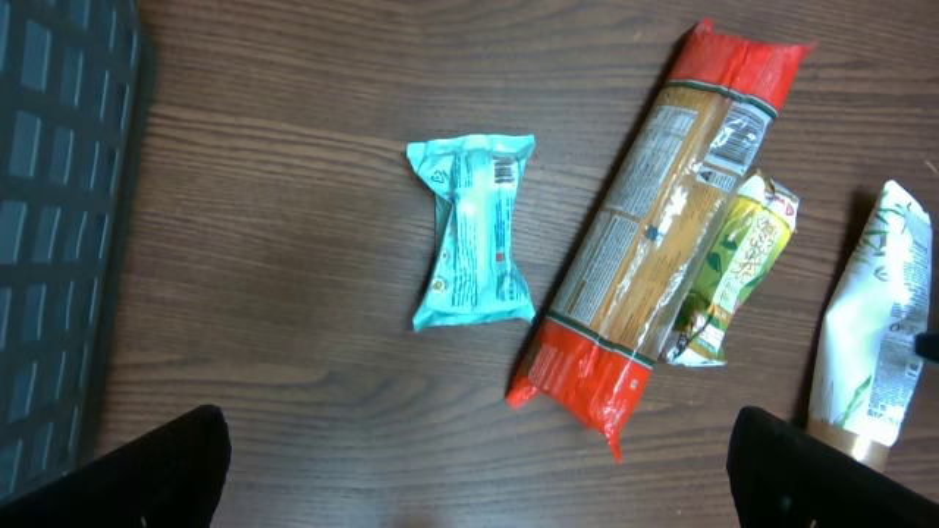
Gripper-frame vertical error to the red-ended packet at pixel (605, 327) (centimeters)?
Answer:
9.5 centimeters down
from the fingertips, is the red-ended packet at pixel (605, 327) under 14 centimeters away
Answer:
No
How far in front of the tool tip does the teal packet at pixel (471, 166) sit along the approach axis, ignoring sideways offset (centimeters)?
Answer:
22.8 centimeters
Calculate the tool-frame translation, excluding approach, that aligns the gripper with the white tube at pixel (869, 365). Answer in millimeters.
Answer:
277 millimeters right, then 135 millimeters down
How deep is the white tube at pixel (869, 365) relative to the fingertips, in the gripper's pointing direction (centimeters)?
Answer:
19.3 centimeters
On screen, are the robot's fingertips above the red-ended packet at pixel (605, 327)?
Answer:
No
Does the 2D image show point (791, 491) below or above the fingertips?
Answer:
Below
